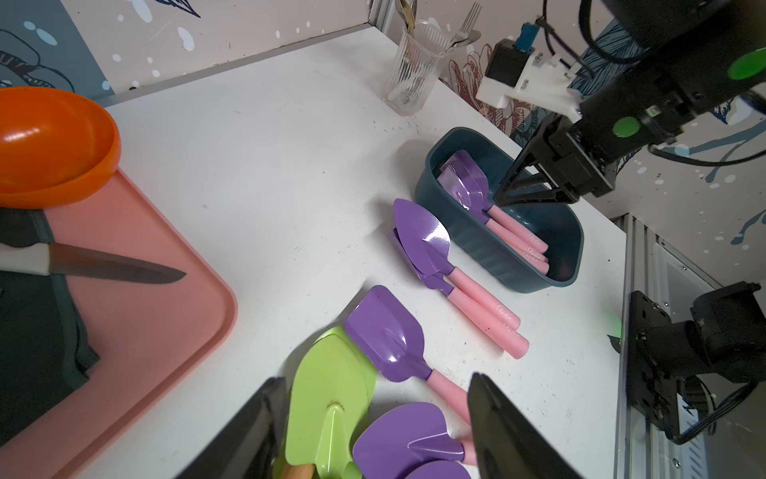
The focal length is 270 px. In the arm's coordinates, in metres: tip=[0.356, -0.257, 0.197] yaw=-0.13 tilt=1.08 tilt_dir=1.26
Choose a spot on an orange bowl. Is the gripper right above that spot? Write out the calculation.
Orange bowl: at (60, 135)
Where the gripper would land: (319, 407)
Error right in the picture ≈ -0.265 m
Error up in the picture ≈ 0.199 m
Picture right, in the arm's axes = (cos(yaw), sin(yaw)) = (cos(-0.13), sin(-0.13)) = (0.992, -0.130)
Picture up, in the arm's axes = (-sin(yaw), cos(yaw)) = (0.130, 0.992)
Move = error right * picture right + error up * picture up = -0.265 * (0.992, -0.130) + 0.199 * (0.130, 0.992) = (-0.237, 0.232) m
New position = tip + move = (0.356, -0.257) + (-0.237, 0.232) = (0.119, -0.025) m
Distance to move = sqrt((-0.237)^2 + 0.232^2) = 0.332 m
Lined up (within 0.02 m)? 0.332 >= 0.02, so no
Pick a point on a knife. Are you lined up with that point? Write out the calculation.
Knife: at (107, 270)
Where the gripper would land: (319, 407)
Error right in the picture ≈ -0.194 m
Error up in the picture ≈ 0.096 m
Picture right, in the arm's axes = (cos(yaw), sin(yaw)) = (cos(-0.13), sin(-0.13)) = (0.992, -0.130)
Picture up, in the arm's axes = (-sin(yaw), cos(yaw)) = (0.130, 0.992)
Move = error right * picture right + error up * picture up = -0.194 * (0.992, -0.130) + 0.096 * (0.130, 0.992) = (-0.180, 0.120) m
New position = tip + move = (0.356, -0.257) + (-0.180, 0.120) = (0.176, -0.137) m
Distance to move = sqrt((-0.180)^2 + 0.120^2) = 0.216 m
Lined up (within 0.02 m)? 0.216 >= 0.02, so no
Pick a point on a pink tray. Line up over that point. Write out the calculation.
Pink tray: at (155, 326)
Where the gripper would land: (319, 407)
Error right in the picture ≈ -0.144 m
Error up in the picture ≈ 0.056 m
Picture right, in the arm's axes = (cos(yaw), sin(yaw)) = (cos(-0.13), sin(-0.13)) = (0.992, -0.130)
Picture up, in the arm's axes = (-sin(yaw), cos(yaw)) = (0.130, 0.992)
Move = error right * picture right + error up * picture up = -0.144 * (0.992, -0.130) + 0.056 * (0.130, 0.992) = (-0.136, 0.074) m
New position = tip + move = (0.356, -0.257) + (-0.136, 0.074) = (0.220, -0.183) m
Distance to move = sqrt((-0.136)^2 + 0.074^2) = 0.155 m
Lined up to begin with (within 0.02 m)? 0.155 >= 0.02, so no
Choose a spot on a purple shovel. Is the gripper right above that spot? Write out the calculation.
Purple shovel: at (384, 328)
Where the gripper would land: (319, 407)
Error right in the picture ≈ 0.057 m
Error up in the picture ≈ 0.065 m
Picture right, in the arm's axes = (cos(yaw), sin(yaw)) = (cos(-0.13), sin(-0.13)) = (0.992, -0.130)
Picture up, in the arm's axes = (-sin(yaw), cos(yaw)) = (0.130, 0.992)
Move = error right * picture right + error up * picture up = 0.057 * (0.992, -0.130) + 0.065 * (0.130, 0.992) = (0.065, 0.057) m
New position = tip + move = (0.356, -0.257) + (0.065, 0.057) = (0.421, -0.200) m
Distance to move = sqrt(0.065^2 + 0.057^2) = 0.086 m
Lined up (within 0.02 m)? 0.086 >= 0.02, so no
